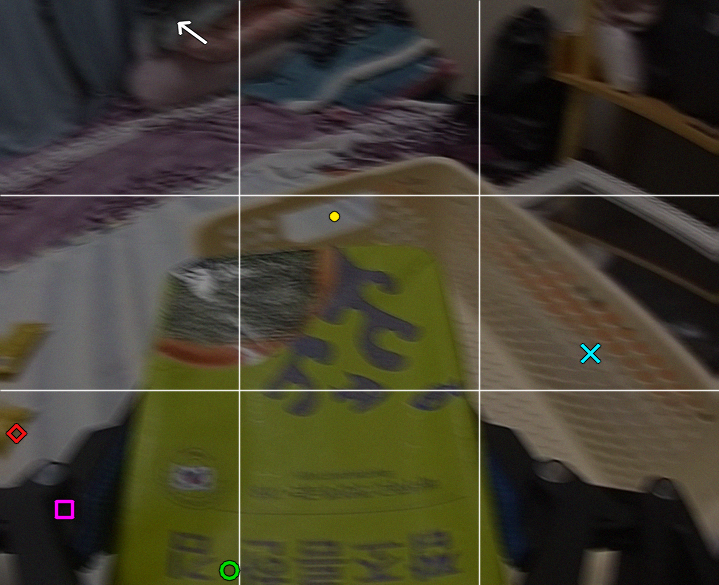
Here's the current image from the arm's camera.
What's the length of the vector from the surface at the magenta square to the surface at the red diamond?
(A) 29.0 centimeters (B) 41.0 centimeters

A

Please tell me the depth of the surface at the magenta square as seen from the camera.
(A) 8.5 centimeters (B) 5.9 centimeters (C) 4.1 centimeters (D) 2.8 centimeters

B

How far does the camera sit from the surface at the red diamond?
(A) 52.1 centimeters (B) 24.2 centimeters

B

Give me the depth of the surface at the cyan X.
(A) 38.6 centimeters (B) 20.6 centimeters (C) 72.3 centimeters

B

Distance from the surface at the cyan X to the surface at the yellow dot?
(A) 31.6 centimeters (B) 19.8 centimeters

A

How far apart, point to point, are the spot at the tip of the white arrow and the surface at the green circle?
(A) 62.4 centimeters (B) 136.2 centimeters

B

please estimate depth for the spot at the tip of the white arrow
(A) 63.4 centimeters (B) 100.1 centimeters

B

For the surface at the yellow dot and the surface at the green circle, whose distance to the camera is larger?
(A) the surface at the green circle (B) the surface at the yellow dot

B

